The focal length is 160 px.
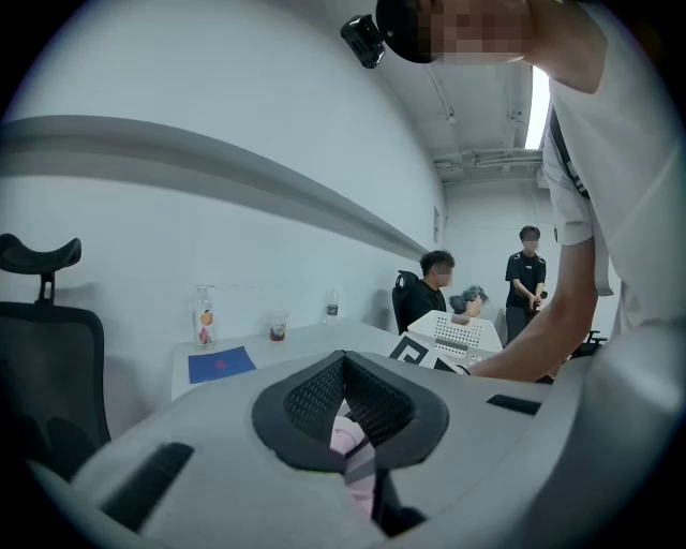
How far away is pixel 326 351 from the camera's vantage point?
2.168ft

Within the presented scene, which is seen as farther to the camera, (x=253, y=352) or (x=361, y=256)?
(x=361, y=256)

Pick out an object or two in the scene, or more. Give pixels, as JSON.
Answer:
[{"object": "pink garment", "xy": [349, 438]}]

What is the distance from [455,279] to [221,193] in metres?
3.283

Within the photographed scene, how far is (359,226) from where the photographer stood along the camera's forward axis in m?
1.154

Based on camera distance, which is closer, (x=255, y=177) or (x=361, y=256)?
(x=255, y=177)

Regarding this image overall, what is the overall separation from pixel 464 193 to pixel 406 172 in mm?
2047

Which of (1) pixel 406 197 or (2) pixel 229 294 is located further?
(1) pixel 406 197

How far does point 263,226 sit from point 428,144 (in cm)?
261.5

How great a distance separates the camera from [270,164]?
20.59 inches

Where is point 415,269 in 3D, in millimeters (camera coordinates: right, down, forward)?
(974, -35, 2139)

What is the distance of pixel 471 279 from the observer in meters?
2.404

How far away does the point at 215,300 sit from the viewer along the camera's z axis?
543 millimetres

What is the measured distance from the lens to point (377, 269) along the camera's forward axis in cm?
139.4

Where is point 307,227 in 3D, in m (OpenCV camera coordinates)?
(-0.205, -0.238, 0.832)

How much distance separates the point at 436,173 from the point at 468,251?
4.861 ft

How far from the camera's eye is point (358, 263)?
1.189 metres

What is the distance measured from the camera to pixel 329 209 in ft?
3.038
